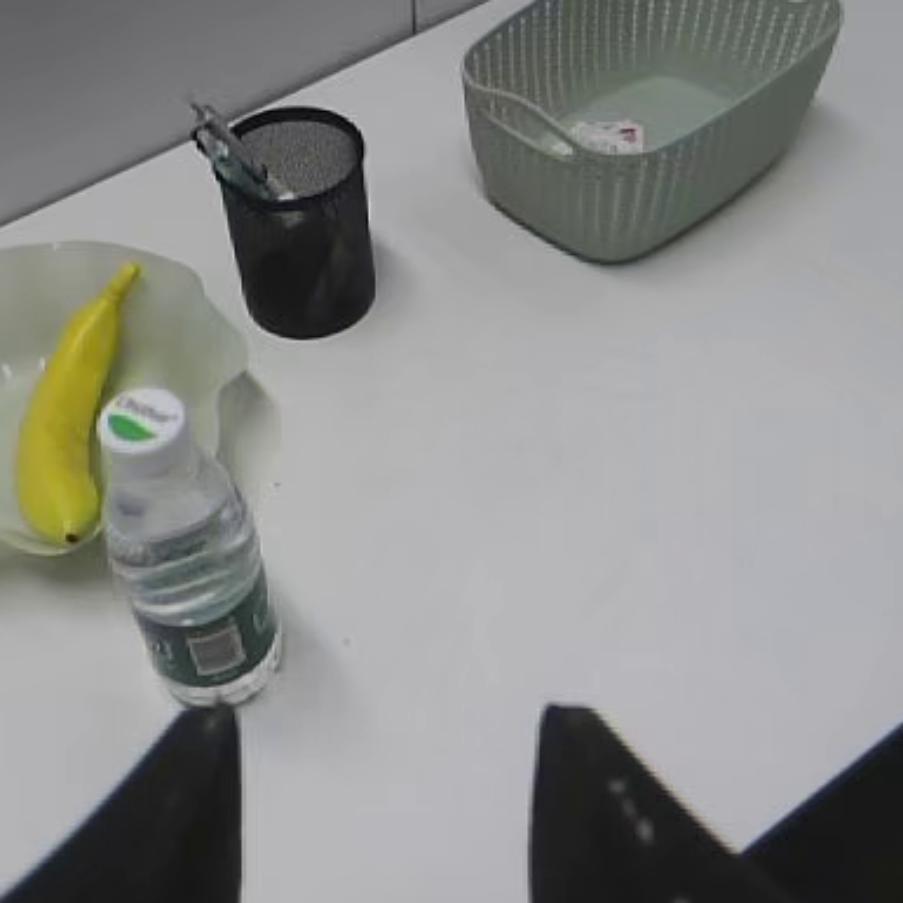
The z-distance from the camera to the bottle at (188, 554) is 42.3 cm.
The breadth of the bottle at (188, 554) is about 5.4 cm.
